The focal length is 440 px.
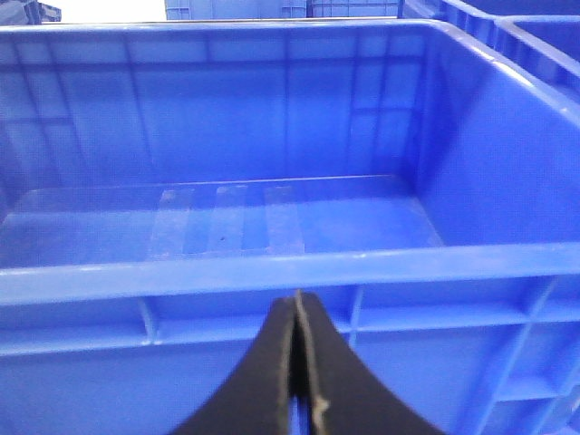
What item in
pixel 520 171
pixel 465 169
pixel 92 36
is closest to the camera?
pixel 520 171

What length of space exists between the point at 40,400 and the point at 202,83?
29.3cm

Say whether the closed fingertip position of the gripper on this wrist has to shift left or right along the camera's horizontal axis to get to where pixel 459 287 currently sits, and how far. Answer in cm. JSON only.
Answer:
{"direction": "right", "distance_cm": 5.4}

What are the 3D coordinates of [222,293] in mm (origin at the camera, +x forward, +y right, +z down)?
(141, -23, 27)

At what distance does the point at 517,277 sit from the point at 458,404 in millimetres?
81

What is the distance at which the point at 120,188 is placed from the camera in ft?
1.484

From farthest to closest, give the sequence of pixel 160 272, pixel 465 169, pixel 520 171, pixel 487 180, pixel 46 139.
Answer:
pixel 46 139, pixel 465 169, pixel 487 180, pixel 520 171, pixel 160 272

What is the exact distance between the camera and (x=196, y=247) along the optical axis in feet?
1.261

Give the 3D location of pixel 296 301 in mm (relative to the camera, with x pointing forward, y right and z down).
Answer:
(109, 1, 23)

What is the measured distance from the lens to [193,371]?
0.556 feet

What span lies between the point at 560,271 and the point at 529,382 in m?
0.069

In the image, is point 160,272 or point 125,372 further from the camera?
point 125,372

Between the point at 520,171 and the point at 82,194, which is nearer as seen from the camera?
the point at 520,171

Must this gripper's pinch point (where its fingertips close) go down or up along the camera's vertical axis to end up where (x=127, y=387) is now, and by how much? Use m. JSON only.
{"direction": "down", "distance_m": 0.038}

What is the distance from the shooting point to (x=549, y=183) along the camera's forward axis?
0.246 meters

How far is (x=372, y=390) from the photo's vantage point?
0.238 feet

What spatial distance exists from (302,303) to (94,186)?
0.404 m

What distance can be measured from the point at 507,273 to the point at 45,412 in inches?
7.17

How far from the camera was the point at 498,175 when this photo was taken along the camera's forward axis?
295mm

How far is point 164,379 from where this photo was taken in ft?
0.561

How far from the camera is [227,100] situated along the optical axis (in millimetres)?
411

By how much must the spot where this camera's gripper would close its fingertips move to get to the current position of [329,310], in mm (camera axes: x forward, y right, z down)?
(33, 11, 3)

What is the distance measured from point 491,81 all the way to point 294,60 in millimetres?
169

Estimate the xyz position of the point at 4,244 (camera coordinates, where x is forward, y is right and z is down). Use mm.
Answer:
(386, -249, 31)

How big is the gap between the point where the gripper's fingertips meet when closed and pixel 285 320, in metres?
0.021

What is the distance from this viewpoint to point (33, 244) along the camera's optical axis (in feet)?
1.270

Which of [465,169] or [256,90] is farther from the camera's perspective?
[256,90]
